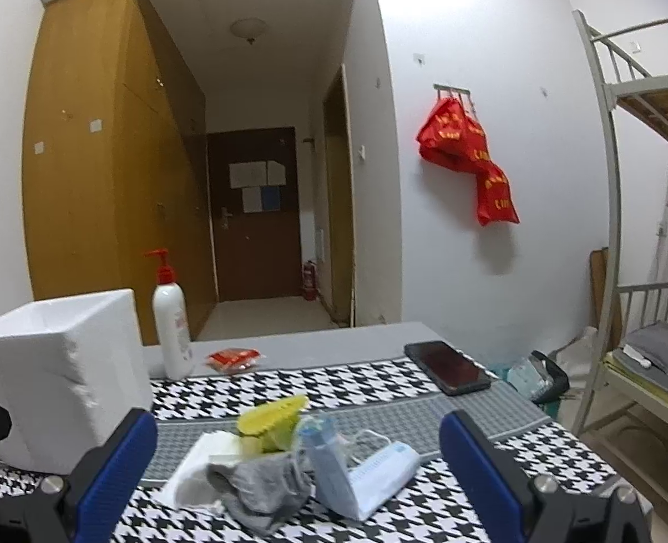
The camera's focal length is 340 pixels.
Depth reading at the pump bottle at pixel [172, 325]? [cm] about 45.0 cm
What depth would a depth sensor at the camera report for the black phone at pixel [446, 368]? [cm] about 46.3 cm
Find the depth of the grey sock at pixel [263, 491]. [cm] about 21.8 cm
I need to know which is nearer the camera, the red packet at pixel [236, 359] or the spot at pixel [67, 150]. the red packet at pixel [236, 359]
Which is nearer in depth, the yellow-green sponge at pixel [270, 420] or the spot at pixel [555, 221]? the yellow-green sponge at pixel [270, 420]
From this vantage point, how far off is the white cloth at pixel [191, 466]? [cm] about 26.5 cm
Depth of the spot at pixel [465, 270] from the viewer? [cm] about 152.5 cm
